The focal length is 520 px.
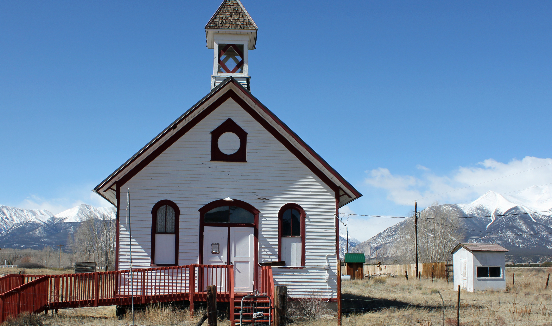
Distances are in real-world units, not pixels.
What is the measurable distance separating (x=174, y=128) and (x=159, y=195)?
2372 millimetres

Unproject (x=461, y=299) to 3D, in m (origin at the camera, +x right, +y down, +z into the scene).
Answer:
(8.53, 6.30, 24.23)

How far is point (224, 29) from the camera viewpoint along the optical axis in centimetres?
2021

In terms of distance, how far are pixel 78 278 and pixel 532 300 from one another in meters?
19.3

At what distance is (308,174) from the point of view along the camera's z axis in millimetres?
18475

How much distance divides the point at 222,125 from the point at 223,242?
416cm

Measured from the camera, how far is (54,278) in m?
17.2

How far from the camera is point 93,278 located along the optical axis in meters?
16.3

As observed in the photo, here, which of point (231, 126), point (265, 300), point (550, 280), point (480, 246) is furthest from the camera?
point (550, 280)

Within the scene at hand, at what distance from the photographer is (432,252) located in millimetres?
78547

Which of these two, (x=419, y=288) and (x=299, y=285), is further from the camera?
(x=419, y=288)

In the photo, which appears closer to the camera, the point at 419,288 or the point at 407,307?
the point at 407,307

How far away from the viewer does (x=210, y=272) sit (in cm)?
1694

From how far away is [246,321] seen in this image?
583 inches

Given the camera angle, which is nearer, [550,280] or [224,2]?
[224,2]

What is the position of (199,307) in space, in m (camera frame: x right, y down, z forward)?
(-2.56, 4.81, 17.04)

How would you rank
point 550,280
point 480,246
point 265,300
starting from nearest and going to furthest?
point 265,300 → point 480,246 → point 550,280

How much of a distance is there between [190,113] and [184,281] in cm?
576

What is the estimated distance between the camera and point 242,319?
14.7 m

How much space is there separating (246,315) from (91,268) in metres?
12.5

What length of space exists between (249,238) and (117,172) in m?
5.03

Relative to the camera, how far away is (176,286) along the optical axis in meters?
16.8

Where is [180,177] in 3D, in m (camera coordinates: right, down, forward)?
(-3.36, 0.52, 17.98)
